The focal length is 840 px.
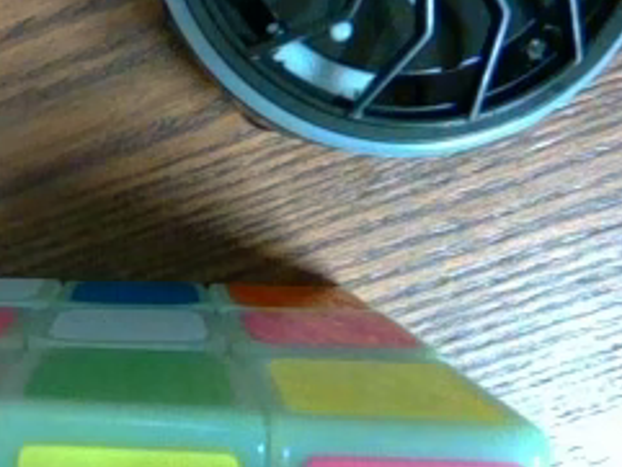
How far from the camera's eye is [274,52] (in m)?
0.087

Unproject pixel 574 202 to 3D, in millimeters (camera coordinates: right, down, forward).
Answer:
(33, -4, 119)

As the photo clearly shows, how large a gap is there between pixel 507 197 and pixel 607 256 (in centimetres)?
1.5

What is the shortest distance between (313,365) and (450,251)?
47 millimetres

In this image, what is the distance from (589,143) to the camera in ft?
0.389

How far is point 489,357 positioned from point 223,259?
3.7 centimetres

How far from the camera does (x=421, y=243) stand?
0.381 ft

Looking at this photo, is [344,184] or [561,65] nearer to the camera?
[561,65]

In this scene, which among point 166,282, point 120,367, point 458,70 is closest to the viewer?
point 120,367

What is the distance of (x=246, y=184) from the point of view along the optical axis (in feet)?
0.364

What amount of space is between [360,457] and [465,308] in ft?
0.200

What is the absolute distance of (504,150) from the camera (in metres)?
0.117

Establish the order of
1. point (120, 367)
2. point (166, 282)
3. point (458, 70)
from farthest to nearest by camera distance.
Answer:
1. point (166, 282)
2. point (458, 70)
3. point (120, 367)

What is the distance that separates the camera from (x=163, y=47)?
0.107 meters

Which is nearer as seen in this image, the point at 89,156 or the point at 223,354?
the point at 223,354

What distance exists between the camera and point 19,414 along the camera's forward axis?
0.176 feet

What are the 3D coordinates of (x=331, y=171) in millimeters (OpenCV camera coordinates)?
(2, -8, 113)

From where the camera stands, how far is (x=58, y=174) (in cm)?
10.6

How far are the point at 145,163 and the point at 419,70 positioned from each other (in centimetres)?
3.8

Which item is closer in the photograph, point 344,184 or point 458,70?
point 458,70

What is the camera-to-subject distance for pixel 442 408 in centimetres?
6.5

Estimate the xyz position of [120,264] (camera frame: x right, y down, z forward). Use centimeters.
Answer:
(-2.5, 0.4, 10.9)

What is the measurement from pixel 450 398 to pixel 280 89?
3.6cm
